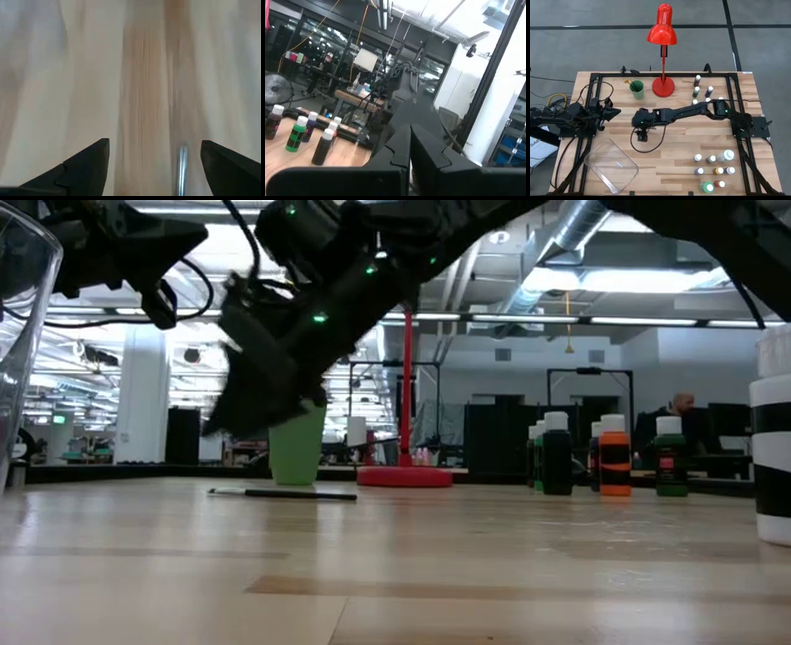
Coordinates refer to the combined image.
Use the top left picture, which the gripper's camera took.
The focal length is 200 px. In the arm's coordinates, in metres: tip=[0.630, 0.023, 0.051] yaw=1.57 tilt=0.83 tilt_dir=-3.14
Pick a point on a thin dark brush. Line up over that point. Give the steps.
Thin dark brush: pixel (181, 180)
Where the gripper would land: (151, 168)
Error right in the picture ≈ 0.023 m
Error up in the picture ≈ -0.009 m
Picture right, in the arm's axes = (cos(yaw), sin(yaw)) = (cos(1.57), sin(1.57)) = (0.001, 1.000)
Picture up, in the arm's axes = (-sin(yaw), cos(yaw)) = (-1.000, 0.001)
Move = error right * picture right + error up * picture up = 0.023 * (0.001, 1.000) + (-0.009) * (-1.000, 0.001) = (0.009, 0.023) m
Goal = tip + move = (0.630, 0.023) + (0.009, 0.023) = (0.639, 0.046) m
Length of the move = sqrt(0.009^2 + 0.023^2) = 0.025 m
Lined up already (within 0.02 m)? 0.025 >= 0.02, so no
